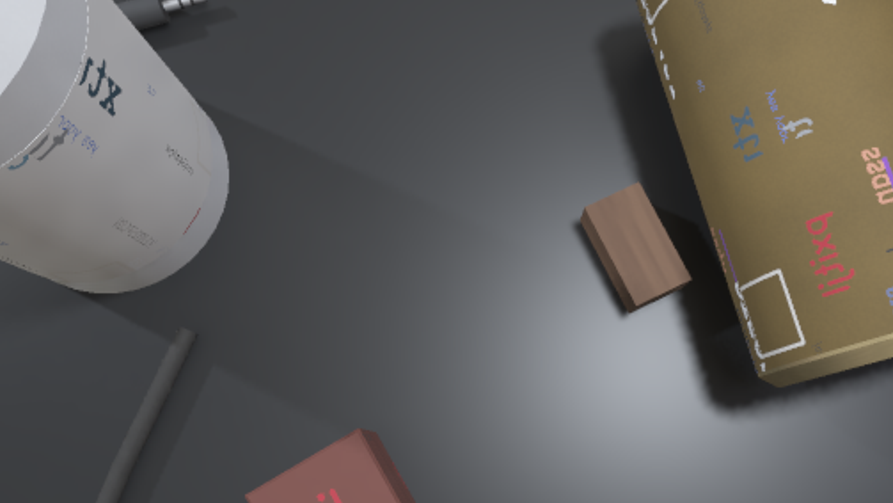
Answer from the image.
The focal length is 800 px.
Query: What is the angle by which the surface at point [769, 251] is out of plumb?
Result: 30 deg
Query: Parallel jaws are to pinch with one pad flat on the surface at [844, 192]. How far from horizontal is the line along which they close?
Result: 67 deg
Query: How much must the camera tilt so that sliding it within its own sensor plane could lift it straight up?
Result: 75 deg
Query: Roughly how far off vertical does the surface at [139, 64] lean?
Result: 0 deg
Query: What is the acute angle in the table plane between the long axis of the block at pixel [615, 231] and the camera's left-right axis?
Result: 65 deg
